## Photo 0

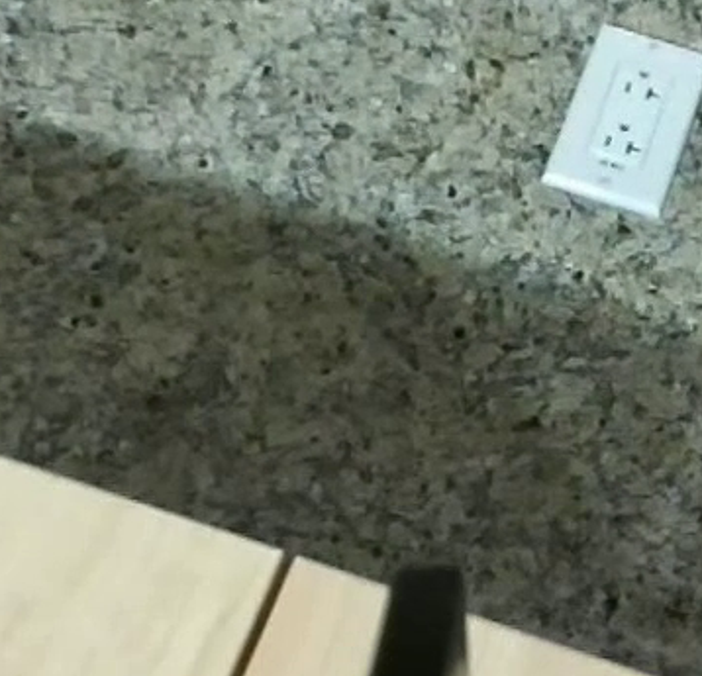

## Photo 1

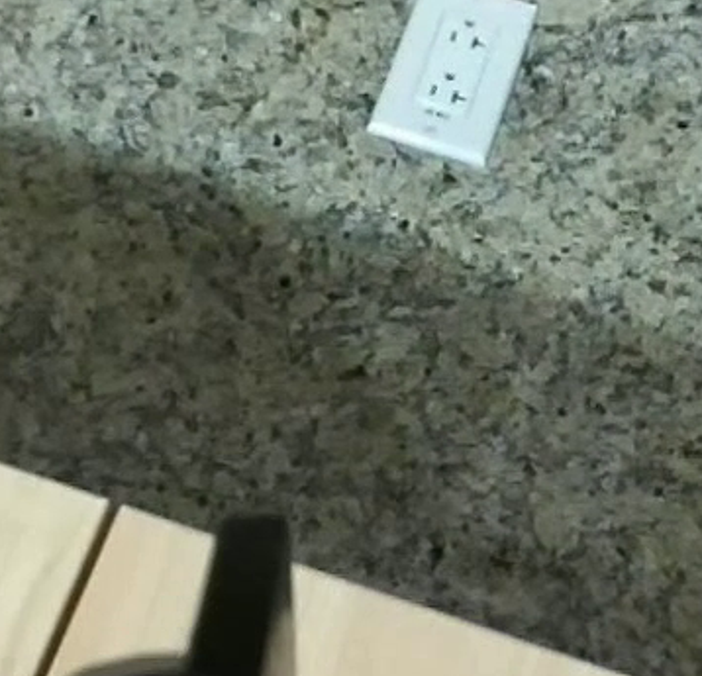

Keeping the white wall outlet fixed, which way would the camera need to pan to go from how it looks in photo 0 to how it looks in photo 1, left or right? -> right
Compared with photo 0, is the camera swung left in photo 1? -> no
